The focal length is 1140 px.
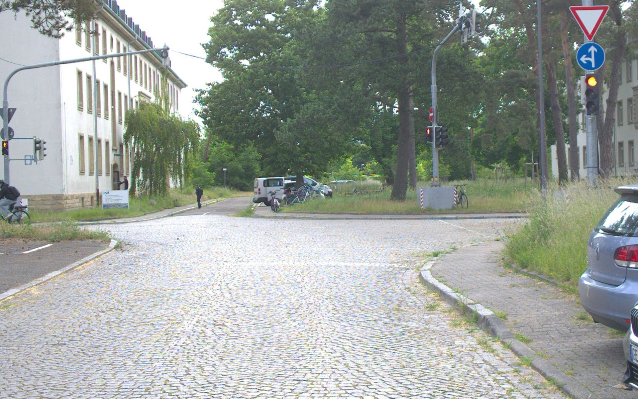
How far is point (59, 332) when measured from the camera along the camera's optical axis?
11.9 m

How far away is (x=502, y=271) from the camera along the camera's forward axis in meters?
17.2

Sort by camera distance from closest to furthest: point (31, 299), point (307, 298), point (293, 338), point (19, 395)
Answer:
point (19, 395) → point (293, 338) → point (307, 298) → point (31, 299)

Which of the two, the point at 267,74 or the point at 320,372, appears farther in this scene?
the point at 267,74

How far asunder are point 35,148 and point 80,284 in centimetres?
4045

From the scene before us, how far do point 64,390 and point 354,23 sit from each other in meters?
42.1

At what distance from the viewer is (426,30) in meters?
51.7

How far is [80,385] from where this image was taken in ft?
28.1

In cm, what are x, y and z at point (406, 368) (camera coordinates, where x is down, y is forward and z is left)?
(138, 916, -72)

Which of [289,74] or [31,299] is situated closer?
[31,299]

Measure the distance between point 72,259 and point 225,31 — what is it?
42.9 metres

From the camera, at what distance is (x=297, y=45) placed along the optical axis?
63.3 meters

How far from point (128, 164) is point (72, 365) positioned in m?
66.1

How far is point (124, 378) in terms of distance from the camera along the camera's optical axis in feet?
29.5

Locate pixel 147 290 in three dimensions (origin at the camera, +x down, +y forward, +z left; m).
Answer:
(1.33, 16.14, 2.40)

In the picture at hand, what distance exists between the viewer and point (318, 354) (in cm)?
985

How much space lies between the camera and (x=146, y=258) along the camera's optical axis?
2317cm

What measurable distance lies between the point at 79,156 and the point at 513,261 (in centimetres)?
4197

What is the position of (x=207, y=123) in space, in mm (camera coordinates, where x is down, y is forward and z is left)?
(-4843, 76677, 7372)

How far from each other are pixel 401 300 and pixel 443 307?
1017mm

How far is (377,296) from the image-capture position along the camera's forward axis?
584 inches

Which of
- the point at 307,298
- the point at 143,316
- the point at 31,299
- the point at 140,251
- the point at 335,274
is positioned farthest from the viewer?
the point at 140,251

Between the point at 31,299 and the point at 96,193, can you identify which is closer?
the point at 31,299
